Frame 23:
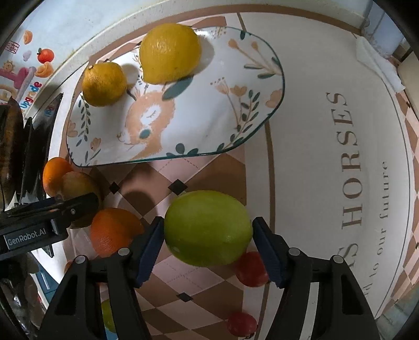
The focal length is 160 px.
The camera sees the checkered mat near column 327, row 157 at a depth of 11.9cm.
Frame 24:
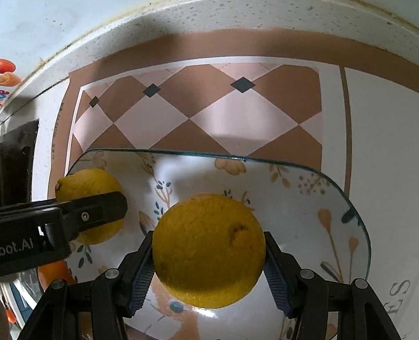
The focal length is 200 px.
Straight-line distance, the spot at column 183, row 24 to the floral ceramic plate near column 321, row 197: 18.2cm.
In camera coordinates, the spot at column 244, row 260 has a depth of 7.8cm.
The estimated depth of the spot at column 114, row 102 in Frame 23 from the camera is 16.9cm.
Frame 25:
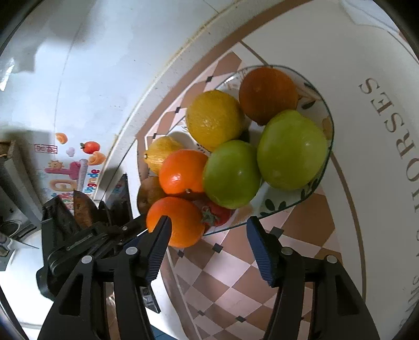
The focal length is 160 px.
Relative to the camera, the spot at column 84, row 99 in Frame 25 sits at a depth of 23.1cm.
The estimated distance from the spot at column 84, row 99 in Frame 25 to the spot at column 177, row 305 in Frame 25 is 47.1cm.
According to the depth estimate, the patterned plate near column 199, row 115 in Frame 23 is 14.0cm from the camera.
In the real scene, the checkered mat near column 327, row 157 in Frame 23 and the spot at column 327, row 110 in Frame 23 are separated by 5.0cm, point to point.
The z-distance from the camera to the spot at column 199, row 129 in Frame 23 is 13.6cm.
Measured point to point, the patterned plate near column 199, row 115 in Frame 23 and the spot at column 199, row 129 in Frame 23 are 1.6cm apart.
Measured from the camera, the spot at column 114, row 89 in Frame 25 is 25.2cm away.
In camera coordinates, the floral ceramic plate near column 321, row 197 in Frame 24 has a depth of 10.2cm.
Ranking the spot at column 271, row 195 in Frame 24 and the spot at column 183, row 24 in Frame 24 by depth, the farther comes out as the spot at column 183, row 24 in Frame 24.
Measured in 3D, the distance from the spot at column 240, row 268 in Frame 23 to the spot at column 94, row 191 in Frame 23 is 16.7cm.
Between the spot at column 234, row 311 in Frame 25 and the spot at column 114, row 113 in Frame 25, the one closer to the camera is the spot at column 234, row 311 in Frame 25.
